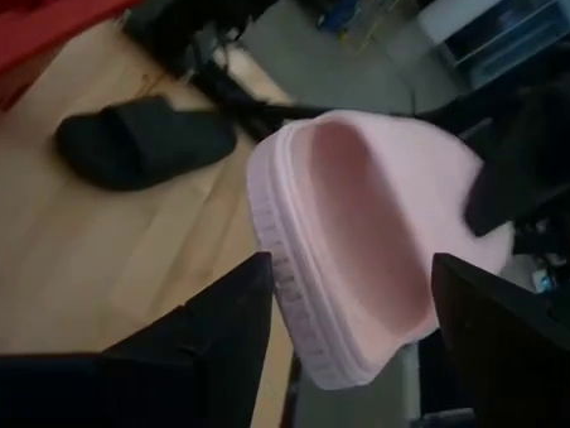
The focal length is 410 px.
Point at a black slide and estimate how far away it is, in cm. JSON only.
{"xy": [130, 145], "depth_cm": 45.5}
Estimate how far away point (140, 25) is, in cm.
57.0
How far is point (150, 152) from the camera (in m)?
0.459
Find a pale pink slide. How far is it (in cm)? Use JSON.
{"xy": [360, 177], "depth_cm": 14.0}
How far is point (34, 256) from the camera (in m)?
0.362
